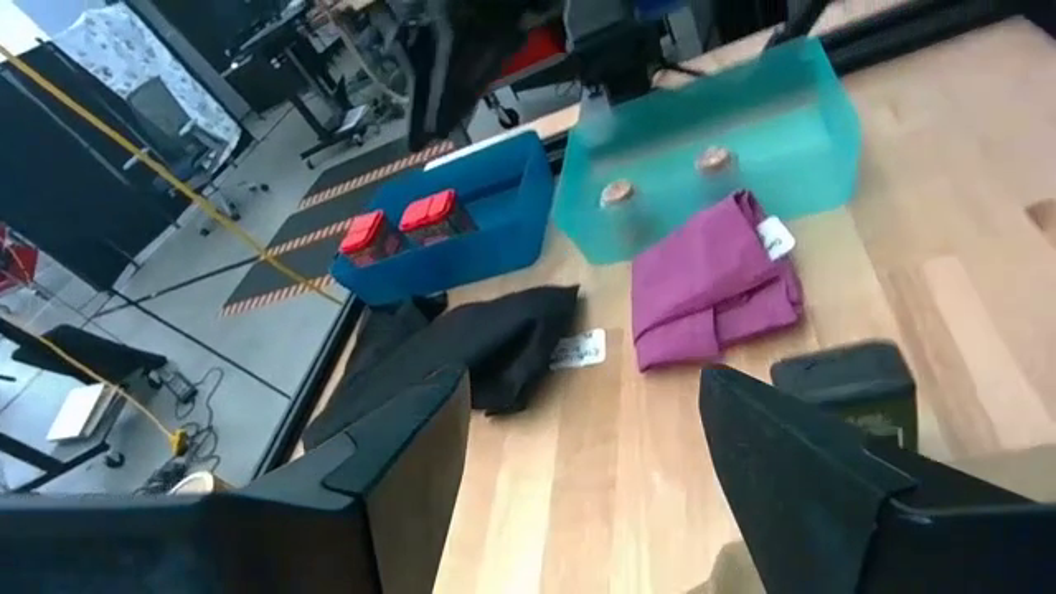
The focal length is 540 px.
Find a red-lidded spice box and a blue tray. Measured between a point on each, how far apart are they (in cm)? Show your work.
Red-lidded spice box: at (438, 220), depth ≈ 57.2 cm
Blue tray: at (500, 179), depth ≈ 69.3 cm
Difference across the image ≈ 9.3 cm
Depth difference = 69.3 − 57.2 = 12.1 cm
Distance = √(difference across the image² + depth difference²) = √(9.3² + 12.1²) = 15.3 cm
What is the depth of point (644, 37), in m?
0.557
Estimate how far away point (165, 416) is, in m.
2.631
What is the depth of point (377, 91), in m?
4.424
